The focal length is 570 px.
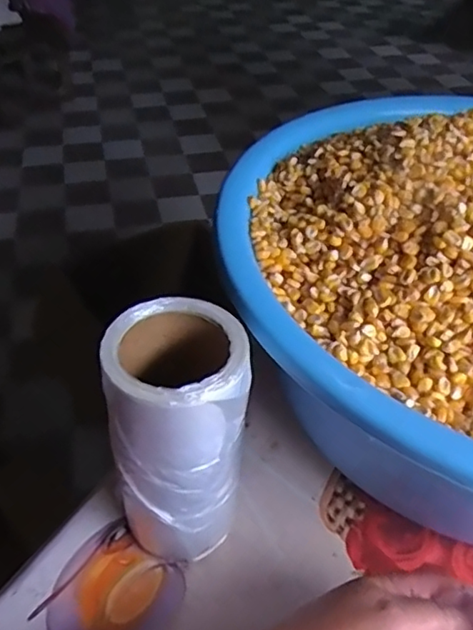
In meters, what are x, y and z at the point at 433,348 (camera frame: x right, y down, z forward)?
(0.115, 0.020, 0.338)

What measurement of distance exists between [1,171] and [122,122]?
19.62 inches

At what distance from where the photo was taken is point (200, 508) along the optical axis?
0.358 meters

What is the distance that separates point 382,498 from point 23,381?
997mm

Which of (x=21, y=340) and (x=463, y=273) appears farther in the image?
(x=21, y=340)

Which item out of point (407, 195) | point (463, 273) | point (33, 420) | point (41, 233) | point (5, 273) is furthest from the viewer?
point (41, 233)

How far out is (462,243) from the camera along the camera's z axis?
1.182 ft

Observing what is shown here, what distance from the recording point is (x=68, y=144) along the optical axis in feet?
6.348

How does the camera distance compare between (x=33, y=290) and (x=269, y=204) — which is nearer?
(x=269, y=204)

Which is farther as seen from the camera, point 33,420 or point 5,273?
point 5,273

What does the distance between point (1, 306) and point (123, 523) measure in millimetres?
999

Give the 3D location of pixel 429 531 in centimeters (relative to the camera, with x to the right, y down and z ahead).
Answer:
(14.0, 15.7, 42.3)

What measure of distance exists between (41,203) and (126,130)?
530 millimetres

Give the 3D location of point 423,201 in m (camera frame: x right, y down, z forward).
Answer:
(0.129, -0.079, 0.399)

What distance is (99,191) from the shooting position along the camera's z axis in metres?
1.807

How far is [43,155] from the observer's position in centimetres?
186.6

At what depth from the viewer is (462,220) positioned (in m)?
0.374

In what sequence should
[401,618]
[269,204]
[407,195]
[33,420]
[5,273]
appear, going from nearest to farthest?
[401,618] → [407,195] → [269,204] → [33,420] → [5,273]

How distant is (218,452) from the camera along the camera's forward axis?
329 mm

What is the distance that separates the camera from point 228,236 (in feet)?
1.291

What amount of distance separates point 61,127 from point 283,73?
3.482ft

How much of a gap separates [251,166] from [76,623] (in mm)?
354

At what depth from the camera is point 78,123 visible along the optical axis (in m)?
1.994
